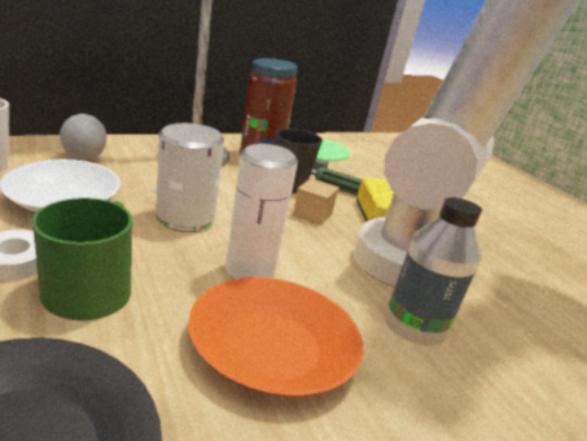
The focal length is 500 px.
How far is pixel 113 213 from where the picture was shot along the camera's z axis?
1.464 feet

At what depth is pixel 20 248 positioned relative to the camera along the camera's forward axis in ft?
1.549

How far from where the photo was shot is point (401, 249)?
0.556 m

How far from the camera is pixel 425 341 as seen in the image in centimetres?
47.3

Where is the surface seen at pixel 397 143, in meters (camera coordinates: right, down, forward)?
(0.095, -0.073, 0.505)

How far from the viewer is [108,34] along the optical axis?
101.6 cm

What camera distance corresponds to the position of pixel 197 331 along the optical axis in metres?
0.399

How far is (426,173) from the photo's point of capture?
1.650 feet

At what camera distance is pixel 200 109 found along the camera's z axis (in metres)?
0.746

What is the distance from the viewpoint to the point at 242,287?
46.8cm

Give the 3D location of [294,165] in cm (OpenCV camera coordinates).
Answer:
(-0.1, -5.0, 45.9)

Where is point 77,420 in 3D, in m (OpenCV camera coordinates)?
(-0.148, 0.137, 0.316)
